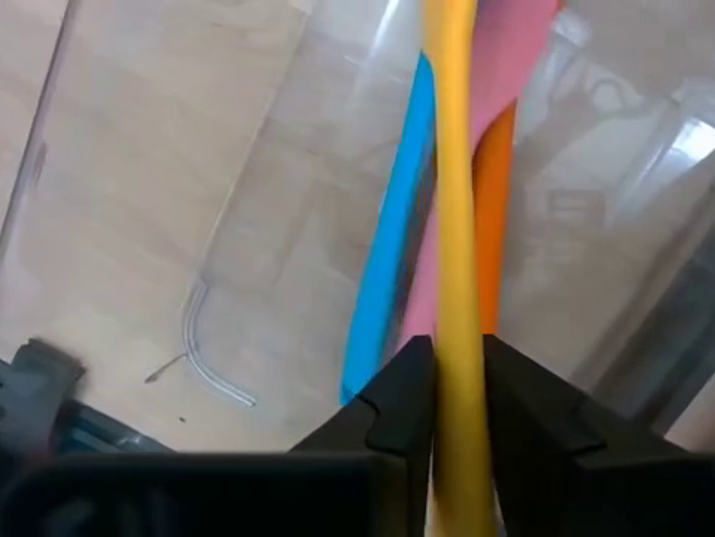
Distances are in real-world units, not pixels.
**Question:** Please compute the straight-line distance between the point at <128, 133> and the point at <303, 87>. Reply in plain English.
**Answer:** Best guess: 71 millimeters.

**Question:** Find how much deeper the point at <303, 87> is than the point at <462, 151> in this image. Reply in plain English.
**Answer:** Something like 78 millimeters.

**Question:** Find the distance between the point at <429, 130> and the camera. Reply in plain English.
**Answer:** About 164 millimeters.

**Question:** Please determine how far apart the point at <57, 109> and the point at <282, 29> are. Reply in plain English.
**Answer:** Close to 95 millimeters.

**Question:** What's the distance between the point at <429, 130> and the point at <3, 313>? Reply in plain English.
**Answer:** Just about 198 millimeters.

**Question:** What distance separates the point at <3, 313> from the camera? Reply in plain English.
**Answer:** Roughly 222 millimeters.

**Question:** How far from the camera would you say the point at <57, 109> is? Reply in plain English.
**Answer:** 197 millimeters from the camera.

